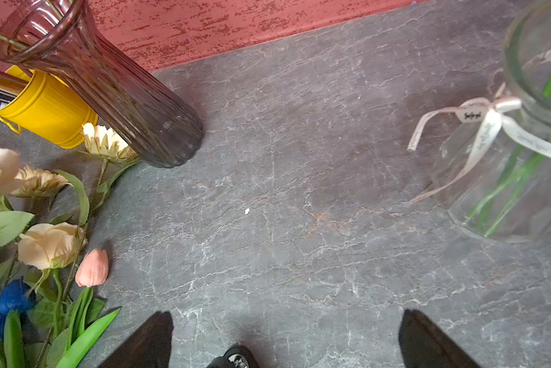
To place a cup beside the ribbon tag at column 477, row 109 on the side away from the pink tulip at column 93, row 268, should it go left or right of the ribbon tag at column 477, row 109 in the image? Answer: Right.
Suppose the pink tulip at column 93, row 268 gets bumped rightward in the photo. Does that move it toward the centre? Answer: Yes.
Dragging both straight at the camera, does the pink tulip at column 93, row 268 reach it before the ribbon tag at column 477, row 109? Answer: No.
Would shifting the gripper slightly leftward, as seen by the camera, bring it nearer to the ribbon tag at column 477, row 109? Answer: No.
